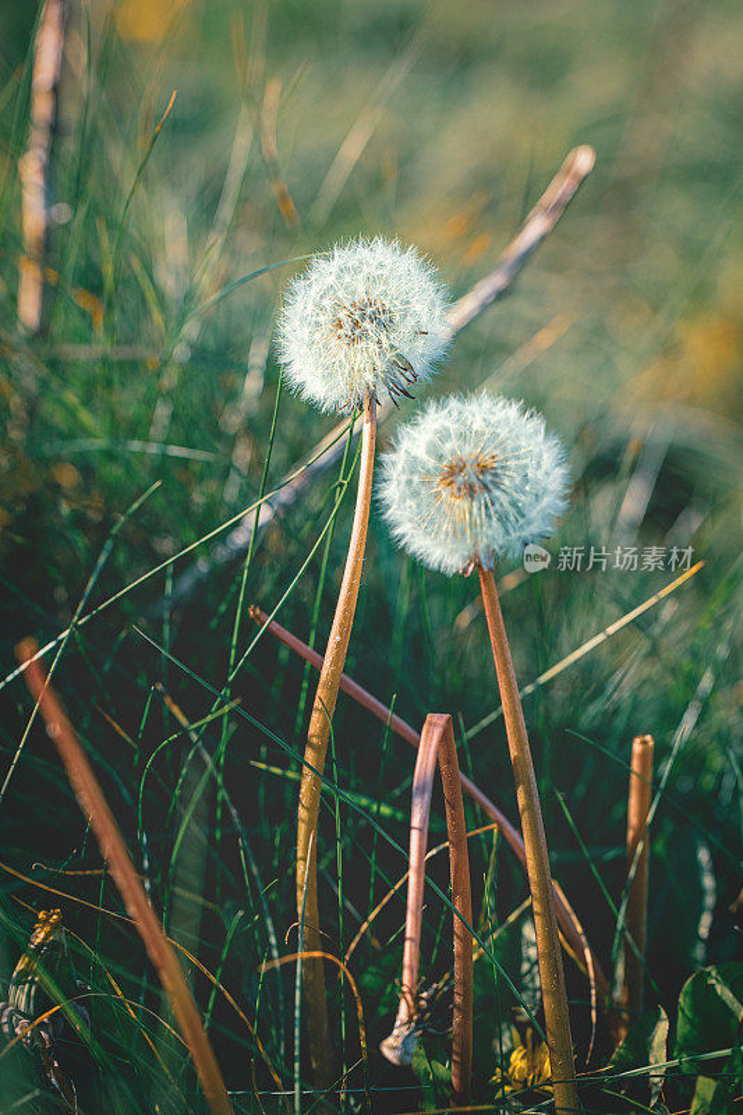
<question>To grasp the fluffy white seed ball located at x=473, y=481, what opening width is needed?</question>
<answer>about 45 millimeters</answer>
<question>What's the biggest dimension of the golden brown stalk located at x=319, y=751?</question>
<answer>about 151 millimeters</answer>
